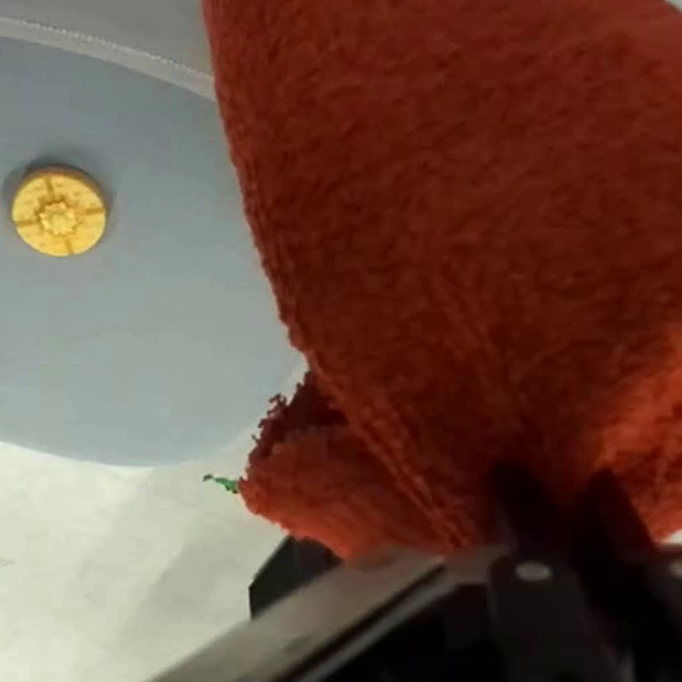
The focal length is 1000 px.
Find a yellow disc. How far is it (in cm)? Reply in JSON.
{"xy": [60, 209], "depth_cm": 79.3}
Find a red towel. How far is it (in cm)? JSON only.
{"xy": [526, 226], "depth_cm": 17.4}
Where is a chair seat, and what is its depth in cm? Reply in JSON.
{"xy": [7, 334], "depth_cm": 87.0}
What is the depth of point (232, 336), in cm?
89.8
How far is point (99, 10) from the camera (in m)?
0.322
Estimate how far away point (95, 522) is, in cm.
162.9
